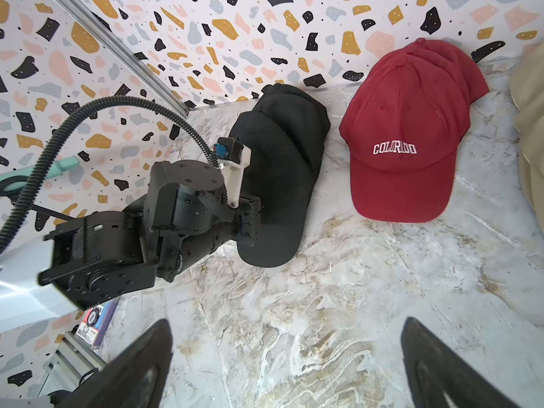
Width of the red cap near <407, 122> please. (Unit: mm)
Edge to edge, the red cap near <407, 122> spans 189 millimeters.
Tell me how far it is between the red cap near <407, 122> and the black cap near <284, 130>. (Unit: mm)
Straight-line distance, the red cap near <407, 122> to the black cap near <284, 130>: 223 millimeters.
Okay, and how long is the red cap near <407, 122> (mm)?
The object referred to as the red cap near <407, 122> is roughly 310 millimeters long.
